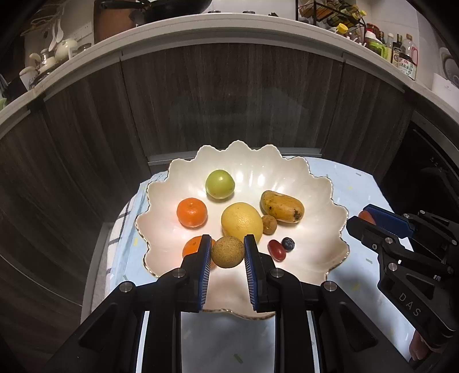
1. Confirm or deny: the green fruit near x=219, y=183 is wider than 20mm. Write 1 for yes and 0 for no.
1
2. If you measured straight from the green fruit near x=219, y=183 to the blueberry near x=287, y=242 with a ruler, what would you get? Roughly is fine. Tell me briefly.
Just about 137mm.
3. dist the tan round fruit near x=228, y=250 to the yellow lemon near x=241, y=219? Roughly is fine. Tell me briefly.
Straight line: 110mm.
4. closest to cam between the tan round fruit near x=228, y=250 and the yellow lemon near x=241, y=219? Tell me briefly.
Going with the tan round fruit.
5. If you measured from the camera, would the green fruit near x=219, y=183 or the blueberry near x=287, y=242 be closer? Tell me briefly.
Closer: the blueberry
